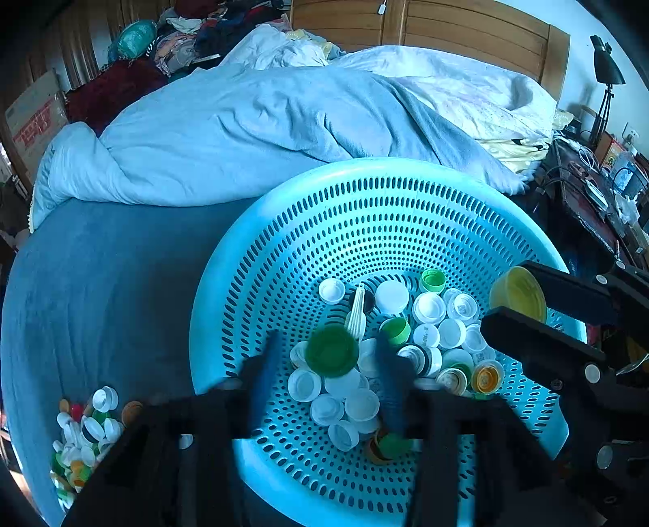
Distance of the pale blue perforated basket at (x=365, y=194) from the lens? 27.9 cm
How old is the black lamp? The photo can't show how old the lamp is.
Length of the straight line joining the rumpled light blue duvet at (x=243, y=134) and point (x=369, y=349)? 44.8 cm
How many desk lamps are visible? Just one
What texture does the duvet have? Wrinkled
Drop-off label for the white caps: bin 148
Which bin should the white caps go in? The white caps should go in bin 148.
